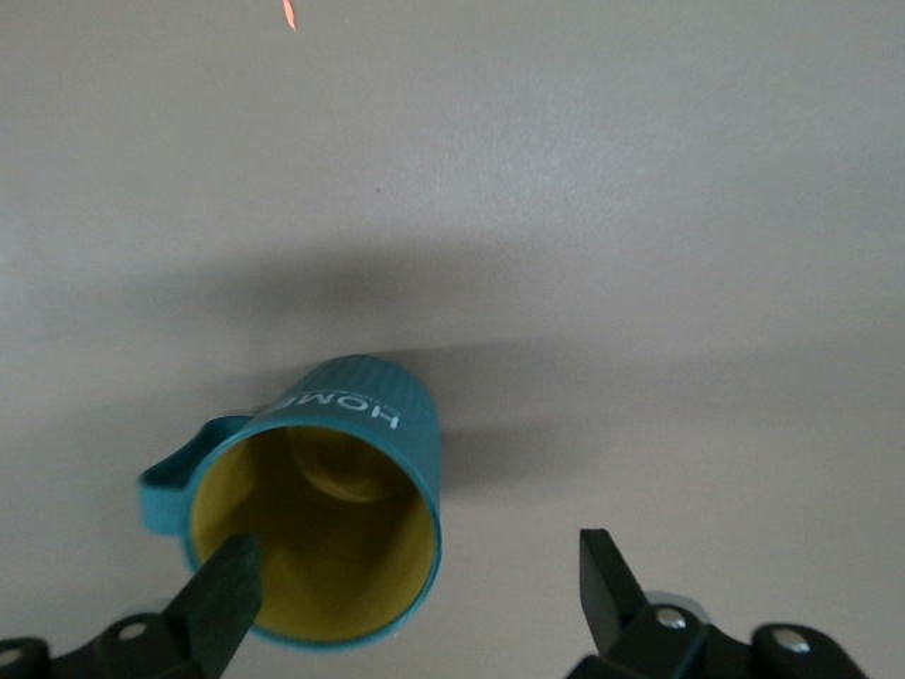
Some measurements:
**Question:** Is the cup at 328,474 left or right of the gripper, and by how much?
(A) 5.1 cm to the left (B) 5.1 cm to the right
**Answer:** (A) 5.1 cm to the left

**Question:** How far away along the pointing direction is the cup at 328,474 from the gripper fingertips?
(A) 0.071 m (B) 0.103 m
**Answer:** (B) 0.103 m

